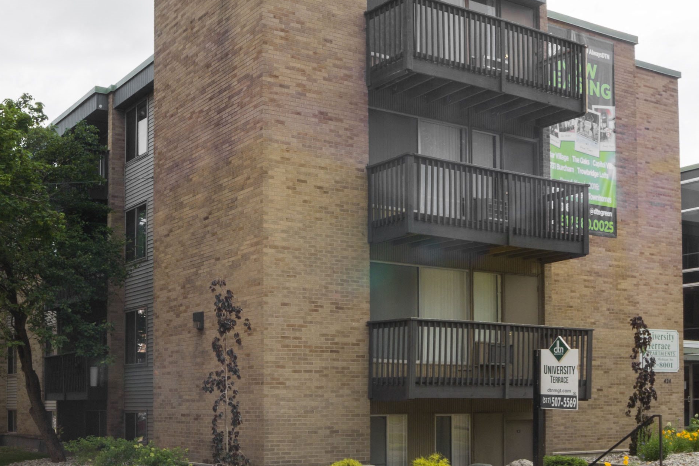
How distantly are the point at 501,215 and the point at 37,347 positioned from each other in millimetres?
16584

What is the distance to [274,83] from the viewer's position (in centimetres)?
1625

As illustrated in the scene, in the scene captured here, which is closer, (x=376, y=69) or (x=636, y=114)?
(x=376, y=69)

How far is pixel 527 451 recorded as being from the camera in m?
18.8

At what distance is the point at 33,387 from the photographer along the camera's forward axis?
68.5ft

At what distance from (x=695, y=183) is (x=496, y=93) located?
15.3 metres

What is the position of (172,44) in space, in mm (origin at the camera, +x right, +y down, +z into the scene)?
(-3872, -4069, 19601)

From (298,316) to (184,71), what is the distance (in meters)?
6.42

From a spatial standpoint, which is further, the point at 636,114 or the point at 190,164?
the point at 636,114

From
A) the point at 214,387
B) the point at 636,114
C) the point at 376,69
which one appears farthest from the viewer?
the point at 636,114

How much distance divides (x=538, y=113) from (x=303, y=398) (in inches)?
330

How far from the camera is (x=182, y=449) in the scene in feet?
54.8

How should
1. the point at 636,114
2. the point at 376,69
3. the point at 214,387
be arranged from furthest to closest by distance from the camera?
the point at 636,114 → the point at 376,69 → the point at 214,387

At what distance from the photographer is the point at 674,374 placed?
21.4 metres

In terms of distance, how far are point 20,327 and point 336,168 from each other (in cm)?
842

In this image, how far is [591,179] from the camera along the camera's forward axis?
20.8m

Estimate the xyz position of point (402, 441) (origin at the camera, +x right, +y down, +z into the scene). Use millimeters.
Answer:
(1043, 4104, 17058)

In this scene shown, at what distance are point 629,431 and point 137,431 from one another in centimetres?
1159

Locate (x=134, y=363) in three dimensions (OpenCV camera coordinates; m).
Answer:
(-5.22, 3.16, 20.91)

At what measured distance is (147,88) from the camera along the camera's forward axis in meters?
21.5

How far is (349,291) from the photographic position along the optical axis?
1651 centimetres

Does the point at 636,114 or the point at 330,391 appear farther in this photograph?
the point at 636,114

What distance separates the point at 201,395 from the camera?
668 inches
